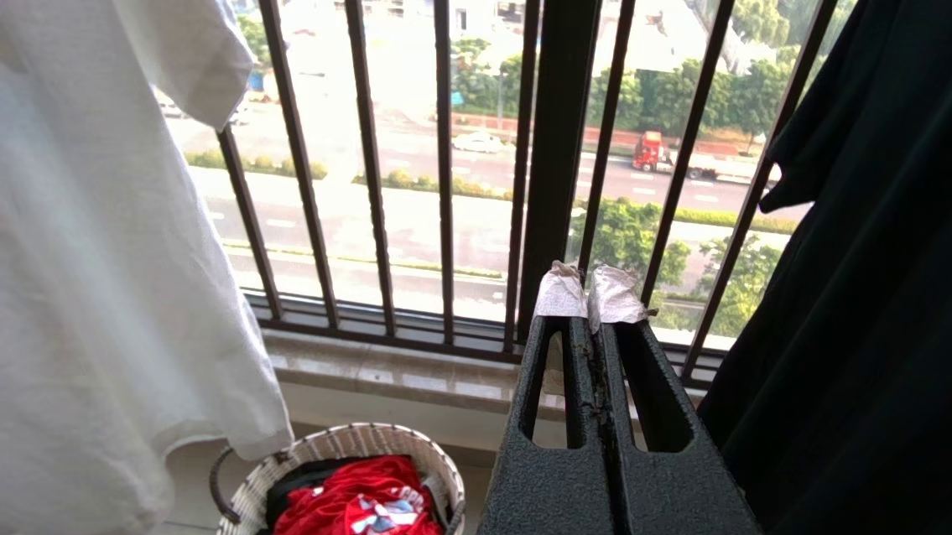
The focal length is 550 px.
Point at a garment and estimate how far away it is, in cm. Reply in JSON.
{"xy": [359, 531], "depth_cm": 78.8}
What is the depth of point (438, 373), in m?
1.218
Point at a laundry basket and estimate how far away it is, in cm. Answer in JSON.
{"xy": [359, 438], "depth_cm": 93.4}
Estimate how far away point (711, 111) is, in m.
0.772
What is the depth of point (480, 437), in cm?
127.6
